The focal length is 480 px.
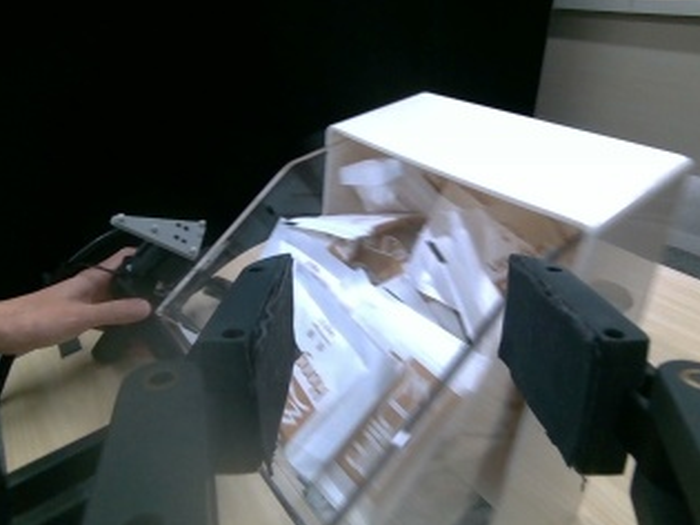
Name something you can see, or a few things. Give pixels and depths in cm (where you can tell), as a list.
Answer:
- sachets (376,319): 17.9 cm
- clear wall (254,232)

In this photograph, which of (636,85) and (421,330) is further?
(636,85)

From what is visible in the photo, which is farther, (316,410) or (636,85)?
(636,85)

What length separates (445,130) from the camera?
216 millimetres

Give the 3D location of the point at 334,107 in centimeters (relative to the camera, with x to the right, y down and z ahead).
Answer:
(-3.0, -29.7, 92.7)

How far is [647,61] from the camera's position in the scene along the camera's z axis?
1.399 metres

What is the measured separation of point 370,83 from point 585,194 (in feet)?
2.869

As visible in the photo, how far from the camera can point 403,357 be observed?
0.541 ft

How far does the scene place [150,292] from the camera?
0.432m

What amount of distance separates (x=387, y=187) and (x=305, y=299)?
0.065m

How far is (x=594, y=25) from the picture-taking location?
1.450 m

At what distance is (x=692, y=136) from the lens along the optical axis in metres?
1.423

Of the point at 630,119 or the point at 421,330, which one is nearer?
the point at 421,330

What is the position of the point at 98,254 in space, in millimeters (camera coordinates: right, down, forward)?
(-234, -7, 452)

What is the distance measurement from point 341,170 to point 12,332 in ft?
1.054

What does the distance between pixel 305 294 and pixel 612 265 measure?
117mm

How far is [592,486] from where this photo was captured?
0.329 metres

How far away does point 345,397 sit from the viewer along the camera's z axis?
16.6 centimetres
